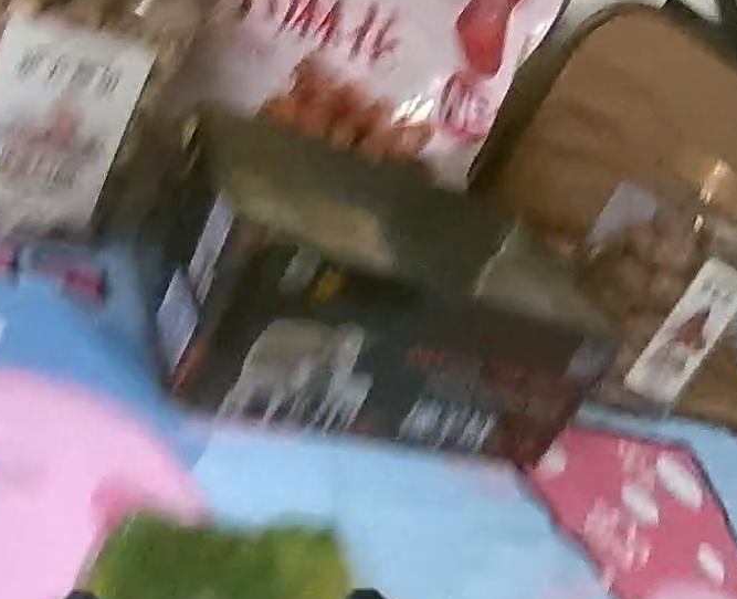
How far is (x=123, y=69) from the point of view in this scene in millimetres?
313

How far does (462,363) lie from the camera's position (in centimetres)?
33.6

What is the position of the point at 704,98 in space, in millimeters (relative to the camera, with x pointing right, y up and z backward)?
(255, 155, -572)

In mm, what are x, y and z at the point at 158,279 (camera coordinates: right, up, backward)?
(-87, 9, -337)

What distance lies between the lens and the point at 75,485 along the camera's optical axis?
0.245m

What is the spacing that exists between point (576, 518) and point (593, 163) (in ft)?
0.928

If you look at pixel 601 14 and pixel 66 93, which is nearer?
pixel 66 93

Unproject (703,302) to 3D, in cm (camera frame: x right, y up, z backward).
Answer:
(20.4, 0.4, -47.3)

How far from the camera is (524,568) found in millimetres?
333

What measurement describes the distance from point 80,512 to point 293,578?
7.0 cm

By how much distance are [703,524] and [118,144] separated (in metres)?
0.385

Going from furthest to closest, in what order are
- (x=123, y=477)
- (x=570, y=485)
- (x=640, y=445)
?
(x=640, y=445) → (x=570, y=485) → (x=123, y=477)

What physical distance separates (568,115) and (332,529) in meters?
0.379

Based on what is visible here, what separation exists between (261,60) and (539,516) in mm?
251

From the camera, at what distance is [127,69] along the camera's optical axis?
0.314 m

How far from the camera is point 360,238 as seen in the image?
12.11 inches

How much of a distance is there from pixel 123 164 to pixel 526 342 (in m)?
0.187

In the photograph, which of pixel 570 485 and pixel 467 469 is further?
pixel 570 485

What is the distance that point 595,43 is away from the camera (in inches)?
20.58

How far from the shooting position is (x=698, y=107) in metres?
0.575

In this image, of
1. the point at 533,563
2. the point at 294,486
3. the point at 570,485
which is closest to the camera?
the point at 294,486

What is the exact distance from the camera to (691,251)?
458mm
